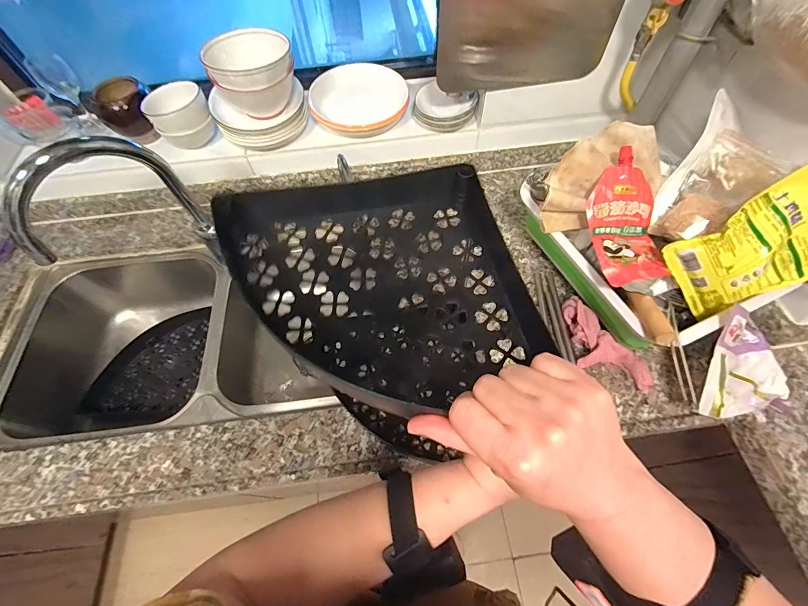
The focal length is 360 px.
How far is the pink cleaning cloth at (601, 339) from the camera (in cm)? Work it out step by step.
Endpoints: (561, 307), (650, 392)
Actual size: about 19.7 cm
Size in the image = sqrt((650 - 561)^2 + (392 - 307)^2) = 123 px
Distance from the camera = focal length * actual size / size in the image = 360 * 19.7 / 123 = 57.7 cm
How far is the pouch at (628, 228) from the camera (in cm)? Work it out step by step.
Endpoints: (619, 149), (649, 291)
Actual size: about 21.0 cm
Size in the image = sqrt((649 - 619)^2 + (291 - 149)^2) = 145 px
Distance from the camera = focal length * actual size / size in the image = 360 * 21.0 / 145 = 52.1 cm
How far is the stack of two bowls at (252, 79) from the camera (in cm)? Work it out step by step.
Endpoints: (200, 61), (293, 61)
Actual size: about 17.3 cm
Size in the image = 293 - 200 = 93 px
Distance from the camera = focal length * actual size / size in the image = 360 * 17.3 / 93 = 67.0 cm
